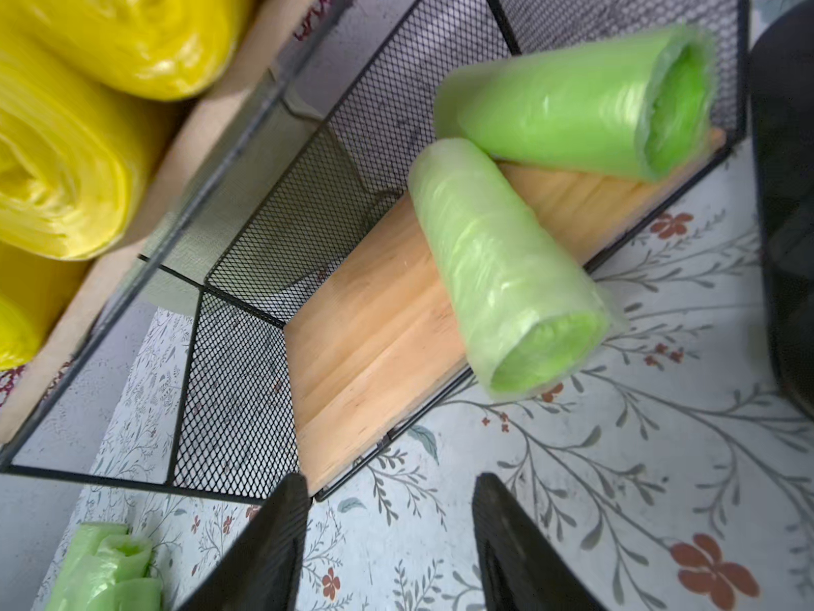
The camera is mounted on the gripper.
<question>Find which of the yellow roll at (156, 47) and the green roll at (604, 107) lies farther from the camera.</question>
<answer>The green roll</answer>
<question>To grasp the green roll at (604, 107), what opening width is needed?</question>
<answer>About 5.4 cm</answer>
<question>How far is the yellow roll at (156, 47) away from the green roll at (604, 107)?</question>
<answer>About 15.2 cm</answer>
